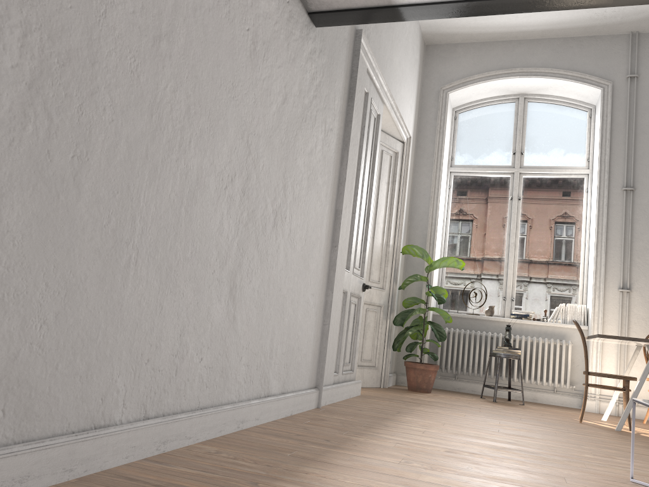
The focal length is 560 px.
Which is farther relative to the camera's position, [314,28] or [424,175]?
[424,175]

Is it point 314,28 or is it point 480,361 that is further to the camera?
point 480,361

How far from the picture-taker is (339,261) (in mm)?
4411

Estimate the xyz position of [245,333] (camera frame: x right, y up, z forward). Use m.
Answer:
(-0.41, -0.44, 2.92)

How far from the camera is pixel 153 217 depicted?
2123mm

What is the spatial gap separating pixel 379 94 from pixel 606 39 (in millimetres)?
3359

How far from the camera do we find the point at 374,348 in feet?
20.1

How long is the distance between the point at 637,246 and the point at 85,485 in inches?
246

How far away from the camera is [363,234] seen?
5.18 m

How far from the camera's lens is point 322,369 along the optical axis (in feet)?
13.3

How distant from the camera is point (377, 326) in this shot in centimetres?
618

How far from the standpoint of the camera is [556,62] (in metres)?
6.90

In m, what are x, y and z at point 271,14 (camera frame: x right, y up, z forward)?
(-0.28, 1.24, 2.99)

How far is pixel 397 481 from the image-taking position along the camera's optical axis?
220 cm

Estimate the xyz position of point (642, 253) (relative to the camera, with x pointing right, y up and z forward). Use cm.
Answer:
(354, -6, 625)

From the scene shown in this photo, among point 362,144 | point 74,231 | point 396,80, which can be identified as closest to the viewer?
point 74,231

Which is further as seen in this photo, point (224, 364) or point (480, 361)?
point (480, 361)

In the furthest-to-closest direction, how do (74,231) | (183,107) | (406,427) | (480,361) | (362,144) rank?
(480,361)
(362,144)
(406,427)
(183,107)
(74,231)

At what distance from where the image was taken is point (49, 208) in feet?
5.42

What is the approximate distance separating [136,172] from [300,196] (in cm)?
161

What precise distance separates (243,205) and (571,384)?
17.1ft

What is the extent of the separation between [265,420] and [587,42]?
616 centimetres

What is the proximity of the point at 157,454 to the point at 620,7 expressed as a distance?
21.7 feet
